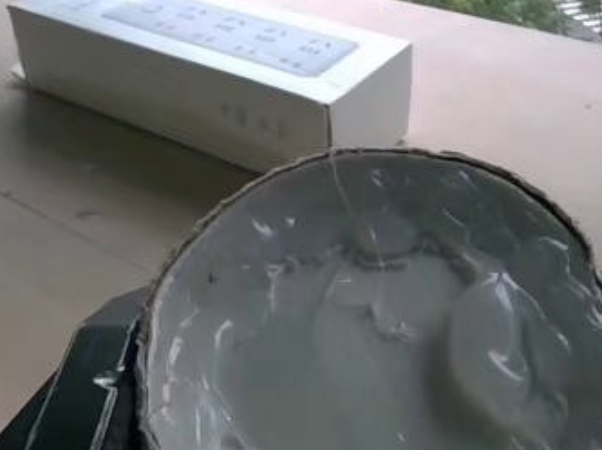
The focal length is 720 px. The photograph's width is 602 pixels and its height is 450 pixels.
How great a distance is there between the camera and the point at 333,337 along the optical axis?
0.252 ft

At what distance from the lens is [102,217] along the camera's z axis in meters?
0.396

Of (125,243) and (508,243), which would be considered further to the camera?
(125,243)

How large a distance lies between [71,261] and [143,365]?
310 mm

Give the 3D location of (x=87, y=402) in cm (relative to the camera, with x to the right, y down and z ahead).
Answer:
(-2.1, 1.7, 6.9)

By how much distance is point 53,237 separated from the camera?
1.254 ft

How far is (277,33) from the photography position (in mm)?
411

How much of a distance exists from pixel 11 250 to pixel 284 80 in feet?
0.556

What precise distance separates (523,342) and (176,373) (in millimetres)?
35

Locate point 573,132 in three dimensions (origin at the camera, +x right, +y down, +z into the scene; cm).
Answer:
(16.5, -5.5, 42.9)

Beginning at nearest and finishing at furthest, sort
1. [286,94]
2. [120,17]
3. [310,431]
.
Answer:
[310,431], [286,94], [120,17]

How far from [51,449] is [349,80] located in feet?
1.050

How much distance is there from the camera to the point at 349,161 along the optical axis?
84 mm

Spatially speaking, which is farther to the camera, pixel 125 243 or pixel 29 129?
pixel 29 129

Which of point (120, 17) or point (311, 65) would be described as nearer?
point (311, 65)

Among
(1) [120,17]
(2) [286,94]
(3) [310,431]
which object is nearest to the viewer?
(3) [310,431]

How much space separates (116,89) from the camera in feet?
1.524

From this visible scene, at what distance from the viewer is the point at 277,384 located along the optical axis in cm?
7.4

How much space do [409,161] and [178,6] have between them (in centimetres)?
40.6

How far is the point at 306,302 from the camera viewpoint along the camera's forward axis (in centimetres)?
7.9

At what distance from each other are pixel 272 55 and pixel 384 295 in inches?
12.78

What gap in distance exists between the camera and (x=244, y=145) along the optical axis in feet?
1.363

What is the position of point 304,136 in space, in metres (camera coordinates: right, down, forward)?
(0.002, -0.047, 0.379)
